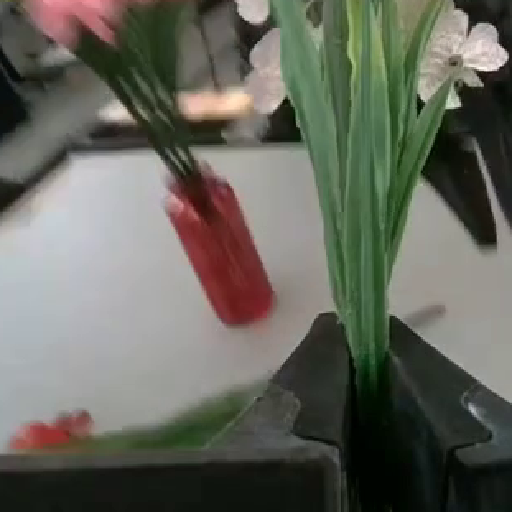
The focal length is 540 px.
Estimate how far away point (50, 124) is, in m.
3.451
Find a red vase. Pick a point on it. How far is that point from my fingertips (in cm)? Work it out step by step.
Where the fingertips would meet: pixel (360, 344), depth ≈ 11.0 cm
Red vase: pixel (201, 204), depth ≈ 38.0 cm
Ahead = object depth - fingertip depth = 38.0 - 11.0 = 27.0 cm
Right of the fingertips ≈ -8.8 cm
Down from the fingertips ≈ -5.2 cm
Straight-line distance = √(ahead² + right² + down²) = √(27.0² + (-8.8)² + (-5.2)²) = 28.9 cm
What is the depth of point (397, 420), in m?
0.078
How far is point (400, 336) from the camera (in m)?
0.094
